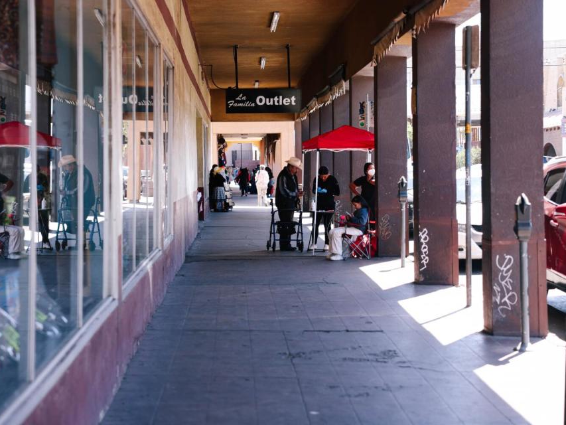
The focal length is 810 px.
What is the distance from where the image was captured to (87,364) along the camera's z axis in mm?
4680

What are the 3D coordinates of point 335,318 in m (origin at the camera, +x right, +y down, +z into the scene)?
(0.55, 1.12, 8.56)

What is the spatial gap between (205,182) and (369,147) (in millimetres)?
13827

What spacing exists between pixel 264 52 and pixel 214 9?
570 centimetres

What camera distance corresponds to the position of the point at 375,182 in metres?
14.1

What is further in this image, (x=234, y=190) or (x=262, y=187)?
(x=234, y=190)

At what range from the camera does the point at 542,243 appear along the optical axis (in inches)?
293

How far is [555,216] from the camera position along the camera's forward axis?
29.7ft

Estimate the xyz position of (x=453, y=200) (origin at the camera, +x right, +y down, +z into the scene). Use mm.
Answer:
(2278, -155, 10827)

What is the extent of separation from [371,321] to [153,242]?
267 centimetres

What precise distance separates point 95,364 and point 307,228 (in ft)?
51.9

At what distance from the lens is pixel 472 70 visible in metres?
8.80

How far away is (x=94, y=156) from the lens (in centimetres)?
567

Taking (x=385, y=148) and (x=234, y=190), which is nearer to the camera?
(x=385, y=148)

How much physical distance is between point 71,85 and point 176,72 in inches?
270

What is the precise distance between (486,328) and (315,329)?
164 cm

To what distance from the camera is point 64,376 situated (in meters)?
4.02

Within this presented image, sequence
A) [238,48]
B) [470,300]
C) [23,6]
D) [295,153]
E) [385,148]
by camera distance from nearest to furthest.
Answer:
[23,6] < [470,300] < [385,148] < [238,48] < [295,153]

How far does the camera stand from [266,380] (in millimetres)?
6101

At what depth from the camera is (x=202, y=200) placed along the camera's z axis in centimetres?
2399

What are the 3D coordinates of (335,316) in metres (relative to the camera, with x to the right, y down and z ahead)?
(0.56, 1.11, 8.66)

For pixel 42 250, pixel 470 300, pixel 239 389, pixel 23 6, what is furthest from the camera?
pixel 470 300

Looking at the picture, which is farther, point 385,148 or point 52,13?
point 385,148
